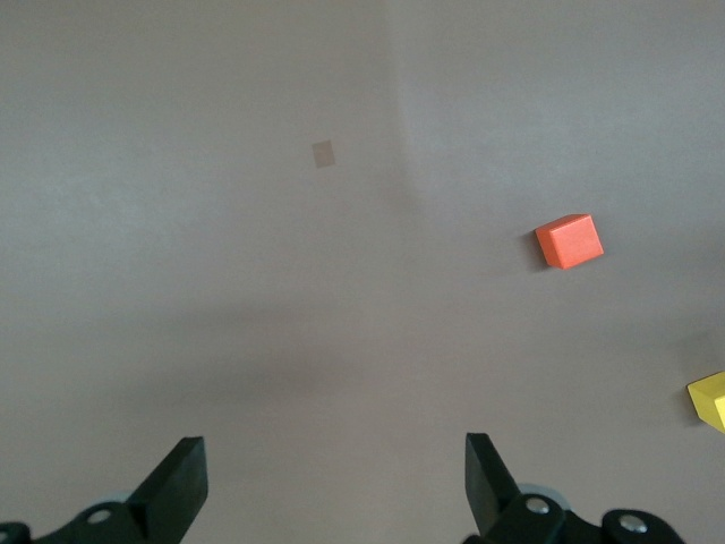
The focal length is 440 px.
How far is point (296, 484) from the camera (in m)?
0.587
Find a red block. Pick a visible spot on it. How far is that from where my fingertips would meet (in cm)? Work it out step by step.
Where the fingertips would meet: at (338, 443), depth ≈ 16.4 cm
Red block: at (570, 243), depth ≈ 49.8 cm
Ahead = object depth − fingertip depth = 49.8 − 16.4 = 33.4 cm
Right of the fingertips ≈ 24.3 cm
Down from the fingertips ≈ -10.1 cm
Total distance = √(ahead² + right² + down²) = √(33.4² + 24.3² + (-10.1)²) = 42.5 cm
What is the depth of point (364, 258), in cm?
54.6
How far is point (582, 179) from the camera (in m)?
0.528
